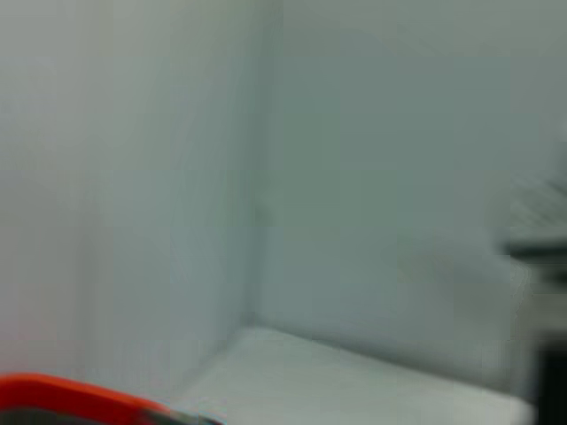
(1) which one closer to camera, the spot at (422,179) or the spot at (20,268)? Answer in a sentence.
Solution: The spot at (20,268) is in front.
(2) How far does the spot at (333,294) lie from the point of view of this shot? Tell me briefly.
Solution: Looks like 82.1 cm.
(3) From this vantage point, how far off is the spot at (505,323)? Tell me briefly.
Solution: About 76.2 cm from the camera.
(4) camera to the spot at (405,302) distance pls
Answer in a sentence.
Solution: I'd say 79.4 cm.
